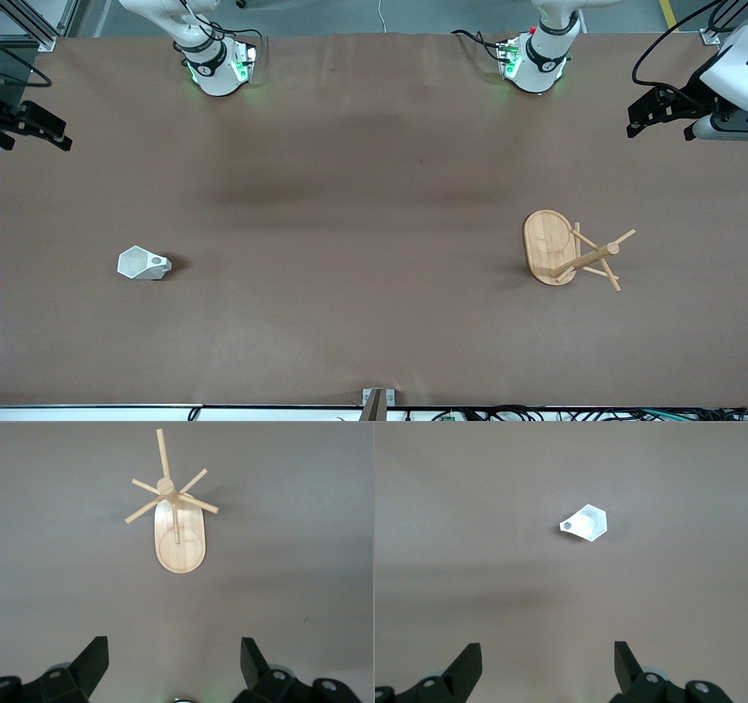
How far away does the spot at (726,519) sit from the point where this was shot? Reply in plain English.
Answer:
It's about 62.7 centimeters away.
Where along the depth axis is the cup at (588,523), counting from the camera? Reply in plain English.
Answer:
I'd estimate 59.2 centimeters.
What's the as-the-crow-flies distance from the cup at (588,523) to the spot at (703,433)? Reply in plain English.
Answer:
I get 39.3 centimeters.
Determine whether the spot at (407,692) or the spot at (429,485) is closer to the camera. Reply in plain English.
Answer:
The spot at (407,692) sits closer.
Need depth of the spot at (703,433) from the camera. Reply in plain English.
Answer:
The depth is 59.5 centimeters.
